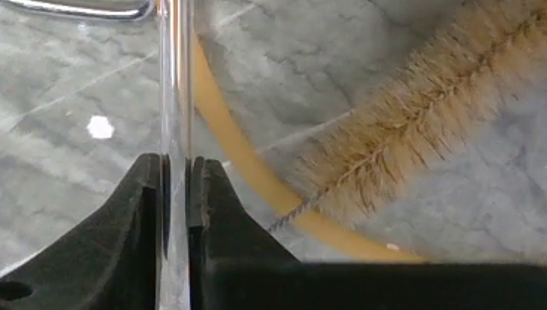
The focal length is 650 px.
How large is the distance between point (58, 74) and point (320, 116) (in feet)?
0.24

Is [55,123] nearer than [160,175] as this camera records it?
No

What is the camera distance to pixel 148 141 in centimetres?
17.9

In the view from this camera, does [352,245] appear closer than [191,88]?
No

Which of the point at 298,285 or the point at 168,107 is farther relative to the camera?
the point at 168,107

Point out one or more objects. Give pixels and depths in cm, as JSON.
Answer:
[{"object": "bristle brush", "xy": [443, 88], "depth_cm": 18.3}, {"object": "amber tubing", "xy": [220, 125], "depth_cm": 17.9}]

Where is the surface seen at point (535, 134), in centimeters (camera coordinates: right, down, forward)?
(7.7, -0.7, 20.0)

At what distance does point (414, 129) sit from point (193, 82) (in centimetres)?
6.4

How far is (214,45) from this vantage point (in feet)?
0.56

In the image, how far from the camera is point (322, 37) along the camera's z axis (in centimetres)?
17.5

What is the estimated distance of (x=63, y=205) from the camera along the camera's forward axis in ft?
0.60

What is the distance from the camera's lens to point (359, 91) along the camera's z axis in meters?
0.18

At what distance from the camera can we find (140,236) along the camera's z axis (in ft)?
0.32

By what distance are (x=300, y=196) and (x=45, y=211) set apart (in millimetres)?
75

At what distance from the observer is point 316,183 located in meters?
0.19

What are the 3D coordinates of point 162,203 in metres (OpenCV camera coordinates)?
(-0.021, 0.009, 0.118)

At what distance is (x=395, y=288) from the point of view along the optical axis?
0.04 meters
